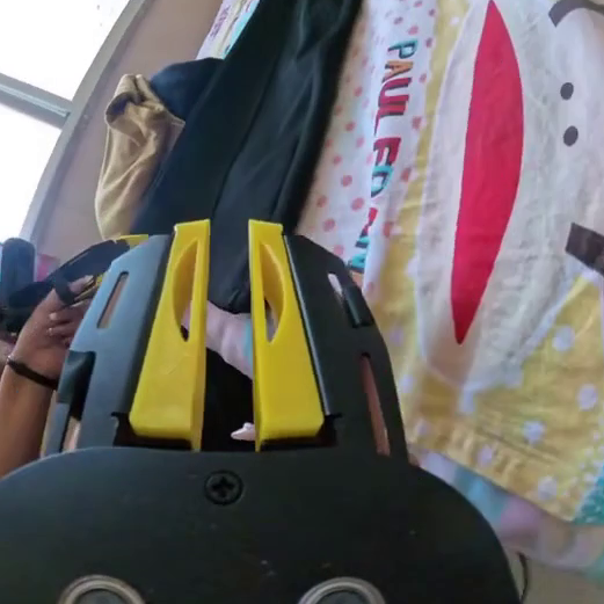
What's the camera depth reading for the spot at 303,124, in millimetres?
246 millimeters
What's the camera depth reading for the spot at 420,455, in millimetres?
143 millimeters
What depth does the camera see the spot at 466,394 at, in millimetres?
129 millimeters
Estimate the camera's range to the spot at 189,4. Measure in millimetres.
997 millimeters
Distance of the spot at 327,145 from the lens, in millimetres?
231 millimeters
